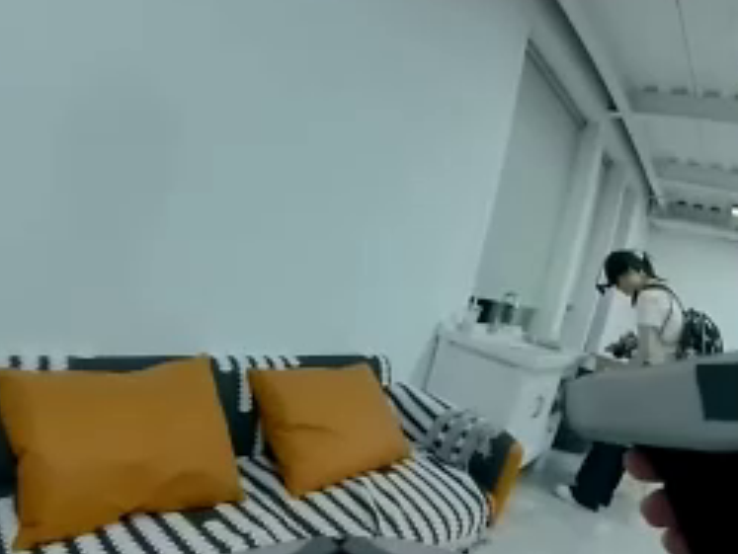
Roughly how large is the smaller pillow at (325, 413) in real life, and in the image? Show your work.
Actual size ≈ 34.5 cm
Edges: (310, 370), (349, 478)
Apparent size = √((349 - 310)² + (478 - 370)²) = 115 px
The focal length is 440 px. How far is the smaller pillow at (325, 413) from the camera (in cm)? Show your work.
Distance from the camera = focal length · actual size / apparent size = 440 · 34.5 / 115 = 132.0 cm
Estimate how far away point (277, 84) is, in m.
1.166
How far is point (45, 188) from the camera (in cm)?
84.8
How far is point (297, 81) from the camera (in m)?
1.209
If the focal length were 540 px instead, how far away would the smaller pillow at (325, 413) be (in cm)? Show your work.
Distance from the camera = focal length · actual size / apparent size = 540 · 34.5 / 115 = 162.0 cm
